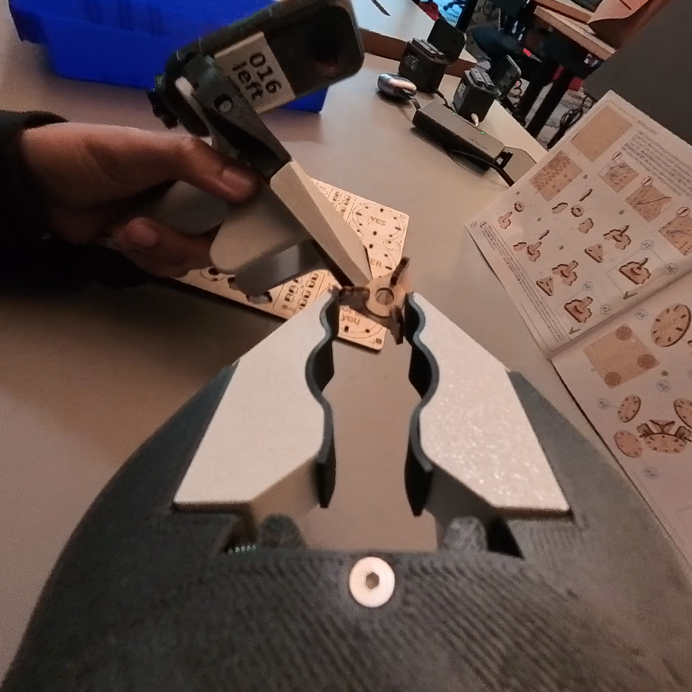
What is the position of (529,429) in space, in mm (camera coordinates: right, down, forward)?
(39, 17, 75)

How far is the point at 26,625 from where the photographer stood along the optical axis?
6.06 inches

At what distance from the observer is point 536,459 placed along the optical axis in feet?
0.227

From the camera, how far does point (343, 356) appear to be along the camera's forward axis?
258 millimetres

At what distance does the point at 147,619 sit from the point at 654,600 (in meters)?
0.068

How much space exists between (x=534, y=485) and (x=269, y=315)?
220 millimetres

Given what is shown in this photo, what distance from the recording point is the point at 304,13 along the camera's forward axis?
0.188 m

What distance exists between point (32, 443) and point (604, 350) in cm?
36.2

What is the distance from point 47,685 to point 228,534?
0.078 ft

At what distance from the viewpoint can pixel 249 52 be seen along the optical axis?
199mm

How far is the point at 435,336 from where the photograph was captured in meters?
0.104

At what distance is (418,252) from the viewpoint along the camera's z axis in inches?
13.72

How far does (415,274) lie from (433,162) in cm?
23.2

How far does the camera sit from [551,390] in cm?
28.9

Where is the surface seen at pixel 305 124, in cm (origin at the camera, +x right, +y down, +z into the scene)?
(-4.5, -26.6, 43.2)

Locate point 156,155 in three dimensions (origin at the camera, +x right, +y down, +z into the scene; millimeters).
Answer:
(-83, -86, 168)

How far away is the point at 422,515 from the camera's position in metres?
0.210
